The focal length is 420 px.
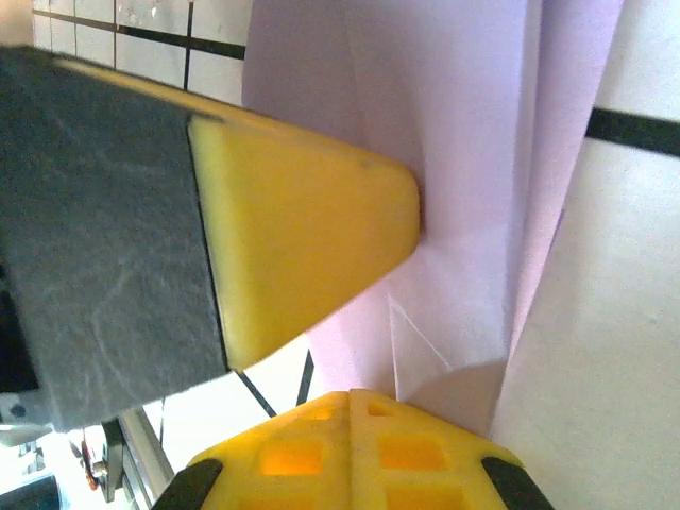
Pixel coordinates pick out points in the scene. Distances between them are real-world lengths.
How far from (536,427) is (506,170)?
42 mm

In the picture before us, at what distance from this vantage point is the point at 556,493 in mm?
66

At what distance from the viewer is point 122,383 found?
0.062 meters

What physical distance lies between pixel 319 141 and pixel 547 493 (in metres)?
0.067

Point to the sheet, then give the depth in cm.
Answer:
(468,181), 7.2 cm

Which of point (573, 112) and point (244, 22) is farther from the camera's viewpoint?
point (244, 22)

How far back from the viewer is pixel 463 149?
0.234 feet

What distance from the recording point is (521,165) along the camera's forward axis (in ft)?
0.212

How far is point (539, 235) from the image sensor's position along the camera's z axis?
64 millimetres

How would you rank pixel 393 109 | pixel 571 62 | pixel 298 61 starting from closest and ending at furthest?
1. pixel 571 62
2. pixel 393 109
3. pixel 298 61

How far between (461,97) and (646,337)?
45mm

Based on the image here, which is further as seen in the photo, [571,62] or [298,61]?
[298,61]

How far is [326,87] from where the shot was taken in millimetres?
97

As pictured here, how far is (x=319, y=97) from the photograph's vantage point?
0.099 m

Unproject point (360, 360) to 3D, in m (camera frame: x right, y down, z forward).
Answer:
(0.005, 0.024, 0.098)

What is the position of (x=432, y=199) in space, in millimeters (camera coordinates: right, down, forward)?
(17, -11, 78)

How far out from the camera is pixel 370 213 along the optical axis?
6.7cm

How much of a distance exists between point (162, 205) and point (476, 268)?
5.1 centimetres
